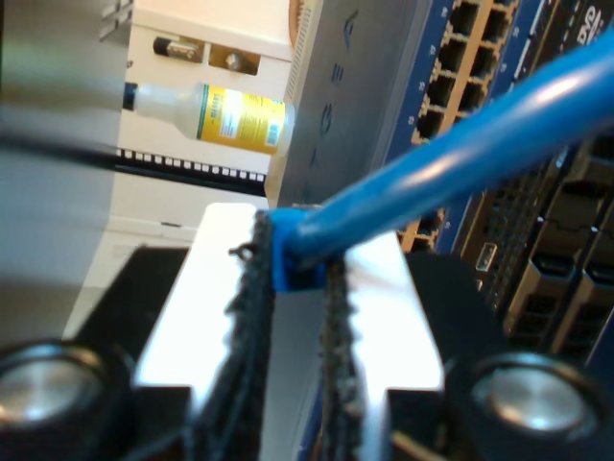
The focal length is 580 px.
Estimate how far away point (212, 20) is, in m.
2.462
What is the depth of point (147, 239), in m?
2.771
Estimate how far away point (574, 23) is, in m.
0.229
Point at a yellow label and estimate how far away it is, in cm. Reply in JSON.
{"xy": [242, 120], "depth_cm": 68.9}
